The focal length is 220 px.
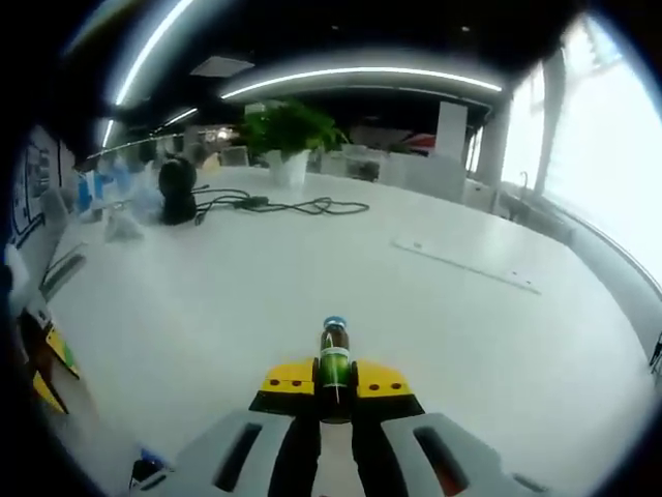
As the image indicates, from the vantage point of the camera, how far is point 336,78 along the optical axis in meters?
3.490

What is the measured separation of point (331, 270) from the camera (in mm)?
279

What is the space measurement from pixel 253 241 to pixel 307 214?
164 mm

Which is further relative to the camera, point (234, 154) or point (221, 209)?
point (234, 154)

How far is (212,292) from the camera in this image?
0.695 ft

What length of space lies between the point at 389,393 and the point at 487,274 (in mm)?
325

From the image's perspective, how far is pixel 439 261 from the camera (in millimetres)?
332

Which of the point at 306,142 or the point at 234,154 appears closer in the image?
the point at 306,142

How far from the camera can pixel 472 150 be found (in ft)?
12.972

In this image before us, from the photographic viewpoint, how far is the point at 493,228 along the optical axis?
1.859 ft

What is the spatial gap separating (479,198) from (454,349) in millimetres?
2600

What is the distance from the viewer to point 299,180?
77.0 centimetres

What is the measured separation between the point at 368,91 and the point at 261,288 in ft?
17.304

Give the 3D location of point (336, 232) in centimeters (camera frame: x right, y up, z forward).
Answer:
(-0.9, 3.8, 39.0)

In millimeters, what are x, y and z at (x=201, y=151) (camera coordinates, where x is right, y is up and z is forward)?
(-3553, 2581, 4238)

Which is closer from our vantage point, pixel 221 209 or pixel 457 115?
pixel 221 209

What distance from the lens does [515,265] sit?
347 millimetres
